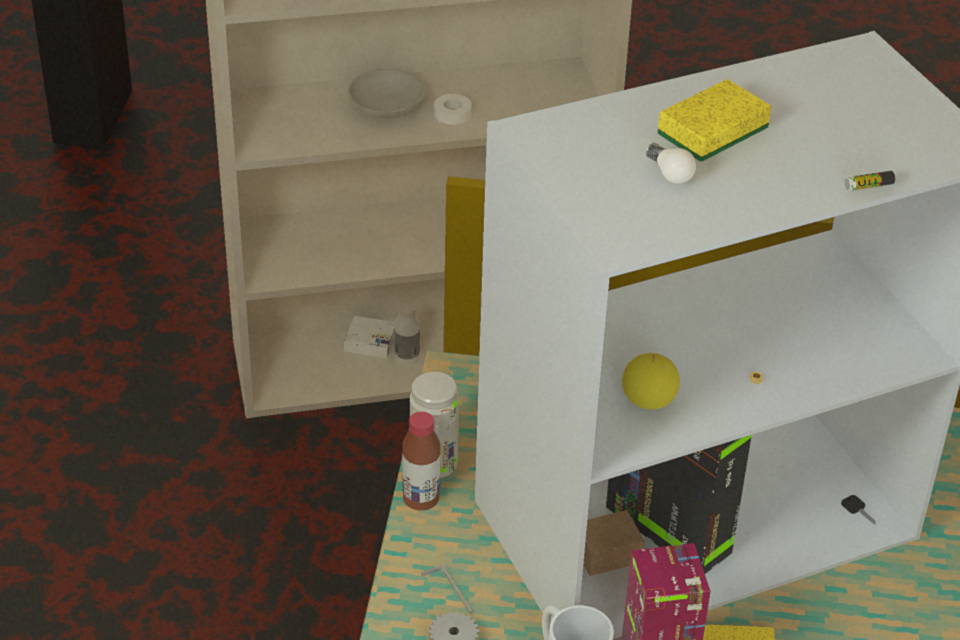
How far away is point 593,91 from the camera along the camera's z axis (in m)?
3.309

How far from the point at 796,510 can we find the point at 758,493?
53 mm

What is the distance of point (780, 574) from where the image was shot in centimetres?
226.6

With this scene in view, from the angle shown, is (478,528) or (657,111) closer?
(657,111)

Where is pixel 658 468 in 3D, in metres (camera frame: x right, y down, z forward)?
(0.211, 0.175, 2.221)

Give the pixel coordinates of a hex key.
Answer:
[451, 582]

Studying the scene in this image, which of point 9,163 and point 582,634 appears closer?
point 582,634

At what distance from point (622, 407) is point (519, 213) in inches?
10.24

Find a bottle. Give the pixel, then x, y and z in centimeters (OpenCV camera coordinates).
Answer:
(421,463), at (-7.1, 17.4, 228.6)

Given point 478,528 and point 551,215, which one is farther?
point 478,528

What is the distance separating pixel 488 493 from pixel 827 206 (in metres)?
0.624

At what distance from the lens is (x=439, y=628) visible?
2.171 metres

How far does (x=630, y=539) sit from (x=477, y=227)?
63.8cm

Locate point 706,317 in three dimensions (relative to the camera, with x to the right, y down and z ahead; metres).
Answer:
(0.263, -0.003, 2.187)

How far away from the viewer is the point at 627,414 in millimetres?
2060

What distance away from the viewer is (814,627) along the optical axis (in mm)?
2214

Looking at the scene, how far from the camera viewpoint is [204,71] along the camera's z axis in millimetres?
4370

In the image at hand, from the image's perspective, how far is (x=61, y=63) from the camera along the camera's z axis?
399.4 centimetres

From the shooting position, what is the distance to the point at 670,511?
2243 millimetres
